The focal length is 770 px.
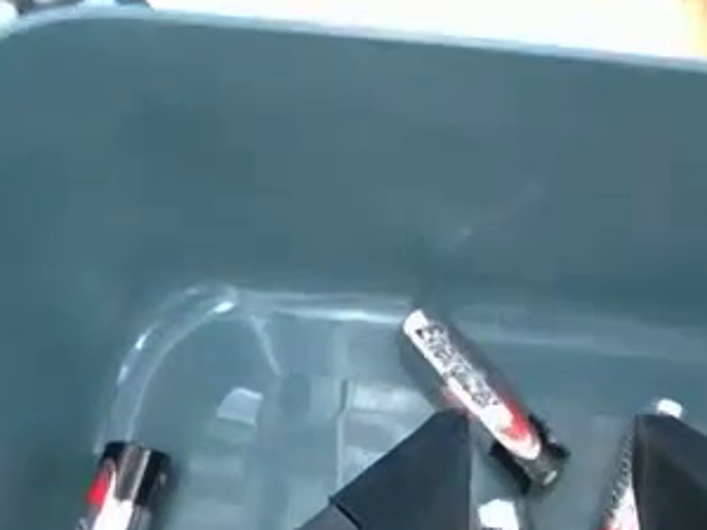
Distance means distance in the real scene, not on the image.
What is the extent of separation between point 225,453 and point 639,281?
10.3 cm

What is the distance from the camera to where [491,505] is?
15.7 cm

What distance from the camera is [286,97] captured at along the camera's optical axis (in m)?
0.15

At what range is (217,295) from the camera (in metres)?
0.20

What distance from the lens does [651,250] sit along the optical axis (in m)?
0.16

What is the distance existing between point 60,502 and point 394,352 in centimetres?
7.8

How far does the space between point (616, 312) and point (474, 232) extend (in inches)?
1.69

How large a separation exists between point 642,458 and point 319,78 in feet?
0.29

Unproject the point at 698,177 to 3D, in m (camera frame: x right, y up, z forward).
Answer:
(0.069, 0.018, 0.145)

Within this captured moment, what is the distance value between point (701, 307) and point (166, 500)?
0.429 feet

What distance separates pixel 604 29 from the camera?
23.1 centimetres

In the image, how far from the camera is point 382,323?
188mm

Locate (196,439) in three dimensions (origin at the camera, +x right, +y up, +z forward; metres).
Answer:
(-0.035, -0.040, 0.179)

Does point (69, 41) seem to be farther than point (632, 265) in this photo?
No

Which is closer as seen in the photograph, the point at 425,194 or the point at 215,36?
the point at 215,36

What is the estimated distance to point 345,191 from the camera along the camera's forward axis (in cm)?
16.8

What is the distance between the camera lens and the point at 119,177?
0.548 feet

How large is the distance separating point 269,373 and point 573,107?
3.68 inches

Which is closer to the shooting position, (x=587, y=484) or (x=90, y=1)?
(x=587, y=484)

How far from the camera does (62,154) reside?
0.516 feet

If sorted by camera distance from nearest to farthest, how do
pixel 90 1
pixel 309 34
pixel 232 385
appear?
pixel 309 34 → pixel 232 385 → pixel 90 1

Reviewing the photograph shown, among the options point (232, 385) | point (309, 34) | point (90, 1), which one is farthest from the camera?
point (90, 1)

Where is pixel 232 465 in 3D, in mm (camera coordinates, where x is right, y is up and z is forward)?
(-26, -45, 175)
